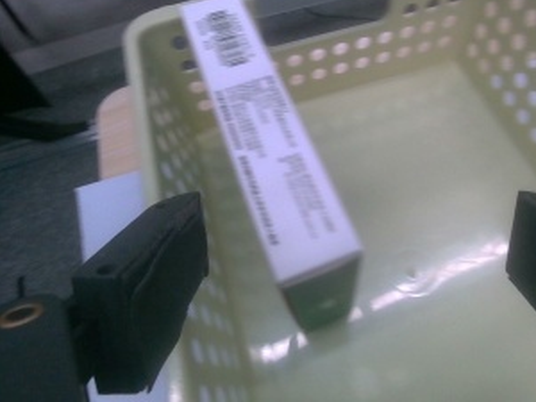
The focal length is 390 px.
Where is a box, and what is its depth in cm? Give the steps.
Location: (276, 165)
Opposite edges: (236, 172), (311, 143)
Size in the image = √((311 - 236)² + (172 - 143)²) = 80 px
Actual size ≈ 2.8 cm
Distance = focal length · actual size / size in the image = 390 · 2.8 / 80 = 13.7 cm
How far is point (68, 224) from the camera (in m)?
1.066
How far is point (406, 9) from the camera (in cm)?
23.5
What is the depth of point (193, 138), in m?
0.240
